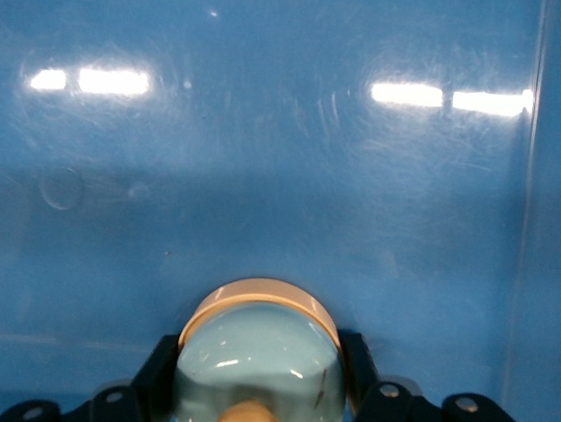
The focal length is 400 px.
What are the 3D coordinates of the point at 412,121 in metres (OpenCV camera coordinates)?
(0.048, -0.032, 0.144)

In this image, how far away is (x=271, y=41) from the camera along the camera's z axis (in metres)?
0.142

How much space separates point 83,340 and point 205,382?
67mm

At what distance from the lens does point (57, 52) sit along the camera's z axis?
0.146 m

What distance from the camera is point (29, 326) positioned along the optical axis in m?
0.162

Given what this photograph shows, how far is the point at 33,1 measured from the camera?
0.470 feet

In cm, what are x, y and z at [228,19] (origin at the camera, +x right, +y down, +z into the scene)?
(-1.8, -6.8, 14.2)

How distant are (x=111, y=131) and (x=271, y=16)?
0.072 m

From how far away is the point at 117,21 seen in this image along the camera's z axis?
14.3 centimetres

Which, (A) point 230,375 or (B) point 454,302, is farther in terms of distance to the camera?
(B) point 454,302

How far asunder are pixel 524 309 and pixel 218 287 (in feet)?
0.379

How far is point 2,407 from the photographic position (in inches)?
6.62

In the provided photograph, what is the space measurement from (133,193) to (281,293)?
6.7 cm

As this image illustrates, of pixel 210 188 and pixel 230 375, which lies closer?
pixel 230 375

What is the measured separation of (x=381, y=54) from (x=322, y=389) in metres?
0.115

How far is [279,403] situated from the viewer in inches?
4.80

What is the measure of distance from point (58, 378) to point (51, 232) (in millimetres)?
60

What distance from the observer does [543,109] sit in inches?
5.40

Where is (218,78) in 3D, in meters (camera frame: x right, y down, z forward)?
(-0.023, -0.048, 0.145)

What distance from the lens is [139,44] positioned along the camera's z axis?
14.4 cm

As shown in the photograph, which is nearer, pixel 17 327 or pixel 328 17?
pixel 328 17
